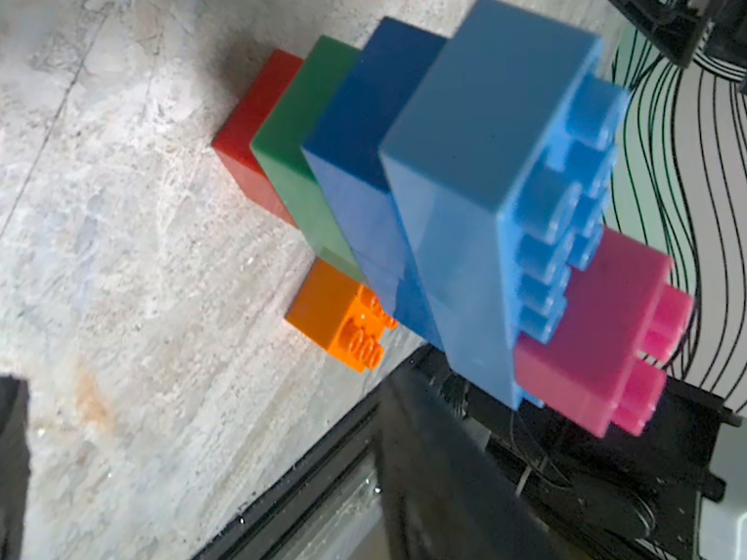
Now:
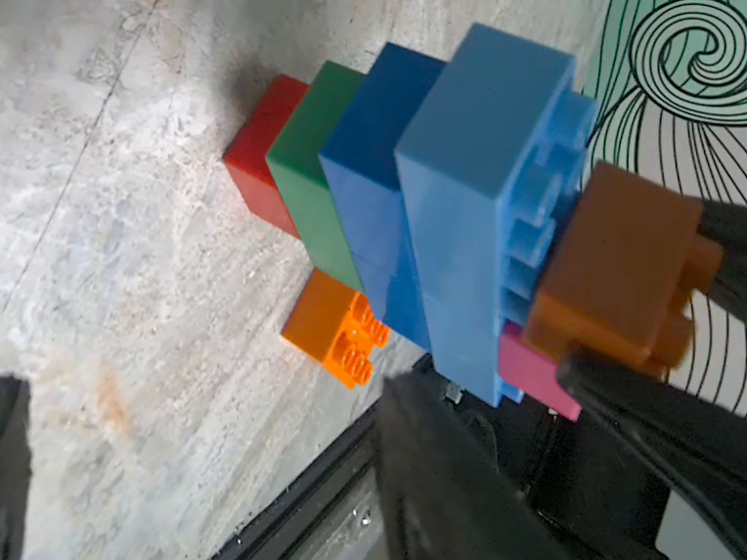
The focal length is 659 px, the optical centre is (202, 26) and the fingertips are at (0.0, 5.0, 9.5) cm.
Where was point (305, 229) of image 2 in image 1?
[301, 220]
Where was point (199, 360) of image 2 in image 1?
[192, 351]
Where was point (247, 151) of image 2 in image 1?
[236, 138]
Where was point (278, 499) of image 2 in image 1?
[283, 477]
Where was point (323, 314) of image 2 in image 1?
[327, 302]
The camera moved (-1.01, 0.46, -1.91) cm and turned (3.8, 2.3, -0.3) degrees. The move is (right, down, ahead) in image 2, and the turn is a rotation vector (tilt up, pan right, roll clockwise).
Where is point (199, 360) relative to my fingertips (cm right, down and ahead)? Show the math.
Same point in image 1: (192, 351)
Lens distortion: small
Corrected for the turn = (192, 351) rotated by (-3.8, -2.3, 0.3) degrees = (163, 408)
Parallax in y = 408 - 360 = 48 px
Pixels from centre = 408 - 26 = 382 px
Depth = (focal length * move down - pixels from centre * move ahead) / parallax = (659 * 0.46 - 382 * (-1.91)) / 48 = (303.14 - (-729.62)) / 48 = 1032.76 / 48 = 21.5 cm
Right of the camera ≈ -0.1 cm
Down from the camera ≈ 10.2 cm
From the fingertips = (right, down, depth) - fingertips = (-0.1, 10.2, 21.5) - (0.0, 5.0, 9.5) = (-0.1, 5.2, 12.0) cm
Would the fingertips close on that exact spot? no
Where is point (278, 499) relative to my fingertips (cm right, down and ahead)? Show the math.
Same point in image 1: (283, 477)
Lens distortion: small
Corrected for the turn = (283, 477) rotated by (-3.8, -2.3, 0.3) degrees = (257, 543)
Parallax in y = 543 - 499 = 44 px
Pixels from centre = 543 - 26 = 517 px
Depth = (focal length * move down - pixels from centre * move ahead) / parallax = (659 * 0.46 - 517 * (-1.91)) / 44 = (303.14 - (-987.47)) / 44 = 1290.61 / 44 = 29.3 cm
Right of the camera ≈ 3.4 cm
Down from the camera ≈ 19.8 cm
From the fingertips = (right, down, depth) - fingertips = (3.4, 19.8, 29.3) - (0.0, 5.0, 9.5) = (3.4, 14.8, 19.8) cm
Would the fingertips close on that exact spot? no
